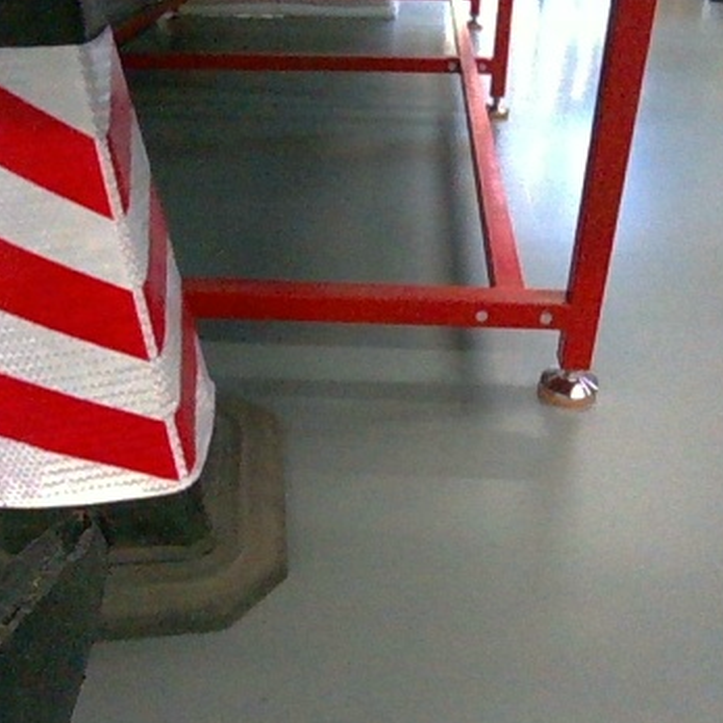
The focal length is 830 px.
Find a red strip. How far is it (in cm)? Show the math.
Location: (5, 130)
Edges: (14, 171), (47, 115)
Size in the image = √((47 - 14)² + (171 - 115)²) = 65 px
Actual size ≈ 5.2 cm
Distance from the camera = focal length × actual size / size in the image = 830 × 5.2 / 65 = 66.4 cm
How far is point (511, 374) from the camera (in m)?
1.175
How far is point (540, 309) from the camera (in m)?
1.052
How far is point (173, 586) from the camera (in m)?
0.797
